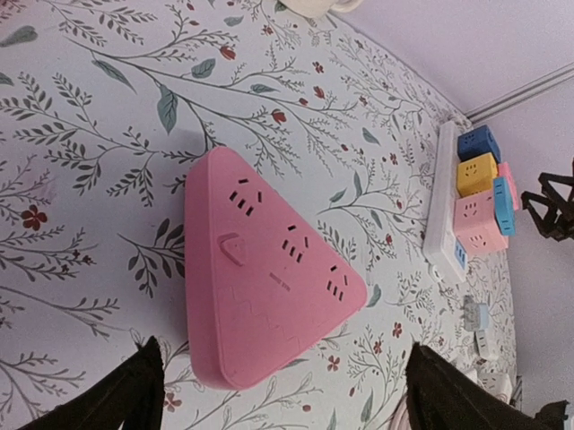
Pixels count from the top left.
The surface at <279, 419> from the surface at <159, 312>, distance? (Unit: cm)
About 11.2cm, straight-line.
Compute the depth of the surface at <159, 312> in camera coordinates. (Unit: cm)
About 15.6cm from the camera.
Estimate the distance from the camera to the surface at <154, 76>. (Unit: cm)
About 19.2cm.
